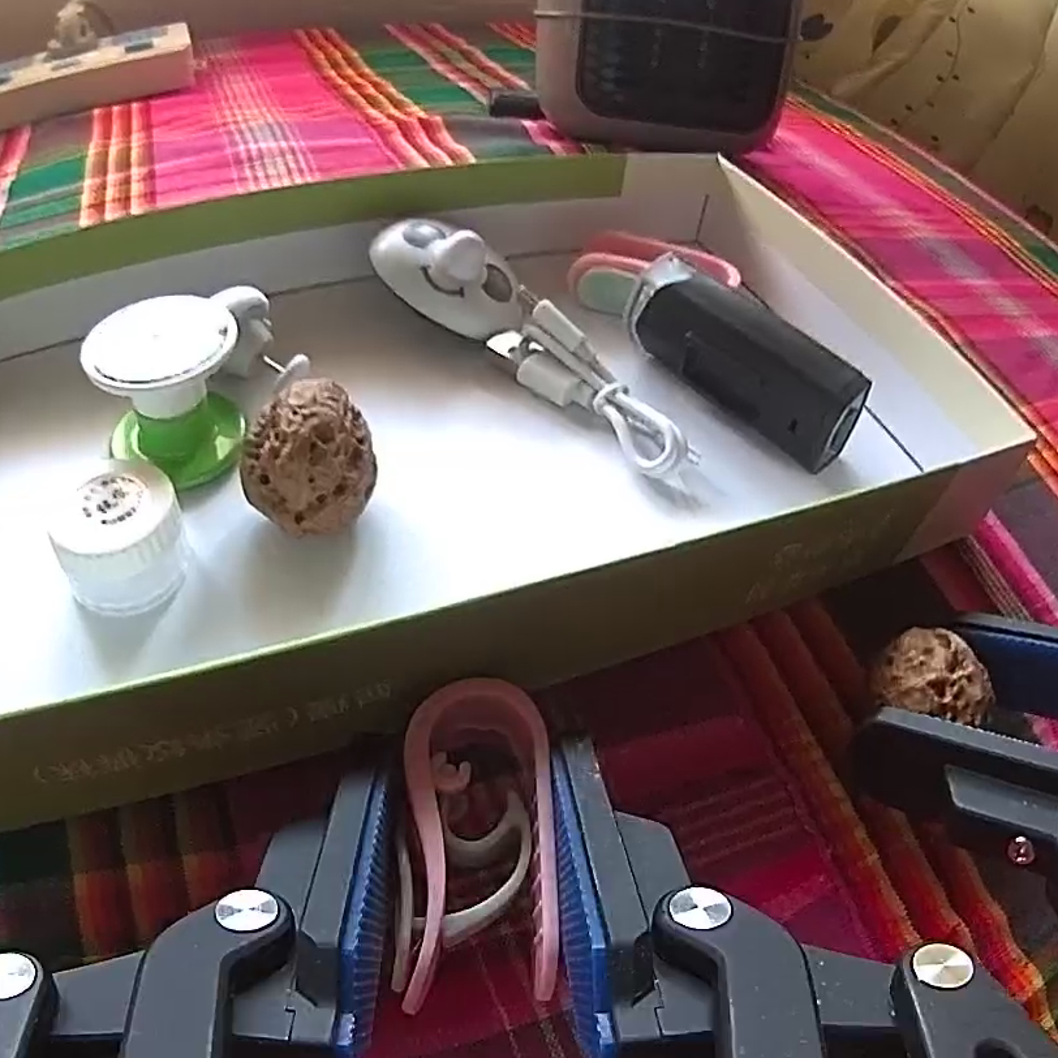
Is it true or false that the walnut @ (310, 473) lies on the side of the pink clip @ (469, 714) opposite the right?
a. false b. true
b
Viewed from the camera, which direction does the pink clip move if it trades places with the walnut: right or left?
a. right b. left
b
If air were blown at the white cap @ (115, 532) from the photo's middle outward, which way would the white cap @ (115, 532) be pushed, right or left?
a. right b. left
b
If I poke the white cap @ (115, 532) on its right side, will it slide toward the centre of the photo?
a. no b. yes
a
If the robot collected items in top-down order as shown in the photo, which of the white cap @ (115, 532) or the pink clip would be collected later?
a. the pink clip b. the white cap
a
